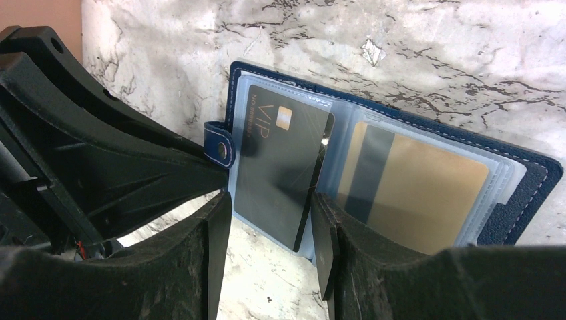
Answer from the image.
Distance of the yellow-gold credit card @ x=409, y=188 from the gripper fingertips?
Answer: 6.6 cm
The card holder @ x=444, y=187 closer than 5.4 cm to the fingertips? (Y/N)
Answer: N
